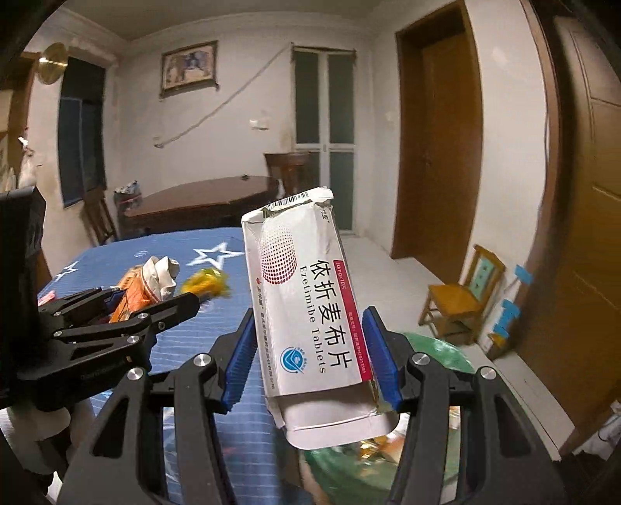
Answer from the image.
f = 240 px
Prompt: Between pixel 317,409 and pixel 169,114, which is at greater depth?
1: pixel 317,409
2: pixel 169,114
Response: 2

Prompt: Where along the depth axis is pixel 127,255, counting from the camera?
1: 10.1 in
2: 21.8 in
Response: 2

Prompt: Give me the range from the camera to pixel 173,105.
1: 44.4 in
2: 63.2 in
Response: 2

